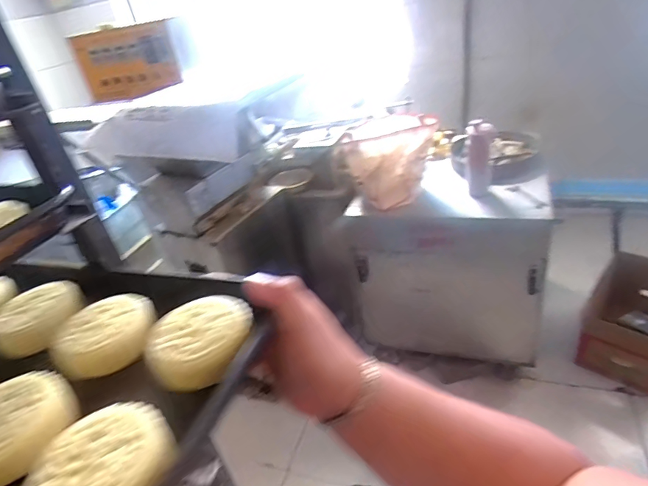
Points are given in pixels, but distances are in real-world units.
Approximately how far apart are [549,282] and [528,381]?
881mm

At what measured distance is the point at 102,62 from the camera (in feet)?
5.507

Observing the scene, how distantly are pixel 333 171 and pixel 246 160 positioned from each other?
35.6 cm

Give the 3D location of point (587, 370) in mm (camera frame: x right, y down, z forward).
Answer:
(1098, 532, 1751)

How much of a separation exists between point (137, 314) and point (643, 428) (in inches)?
78.00

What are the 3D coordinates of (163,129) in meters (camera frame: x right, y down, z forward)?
(-0.466, -0.329, 1.219)

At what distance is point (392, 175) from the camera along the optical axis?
154.6 centimetres

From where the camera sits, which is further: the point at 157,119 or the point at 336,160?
the point at 336,160

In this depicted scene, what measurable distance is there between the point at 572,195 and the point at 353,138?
128.2cm

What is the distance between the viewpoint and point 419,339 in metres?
1.840

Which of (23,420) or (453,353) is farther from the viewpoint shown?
(453,353)

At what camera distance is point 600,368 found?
1.724 metres

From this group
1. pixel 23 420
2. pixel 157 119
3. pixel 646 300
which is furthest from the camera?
pixel 646 300

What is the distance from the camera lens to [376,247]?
1670mm

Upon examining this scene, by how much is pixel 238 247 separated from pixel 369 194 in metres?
0.572

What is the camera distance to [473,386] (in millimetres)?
1860

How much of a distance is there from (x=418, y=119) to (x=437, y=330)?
0.882m

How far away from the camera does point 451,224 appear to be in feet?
5.027

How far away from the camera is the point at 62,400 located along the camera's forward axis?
286 millimetres

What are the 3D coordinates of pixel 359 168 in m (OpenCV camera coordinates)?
(0.131, -0.271, 1.542)

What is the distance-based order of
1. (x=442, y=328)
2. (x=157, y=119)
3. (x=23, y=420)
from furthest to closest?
1. (x=442, y=328)
2. (x=157, y=119)
3. (x=23, y=420)

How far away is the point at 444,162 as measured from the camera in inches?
68.64
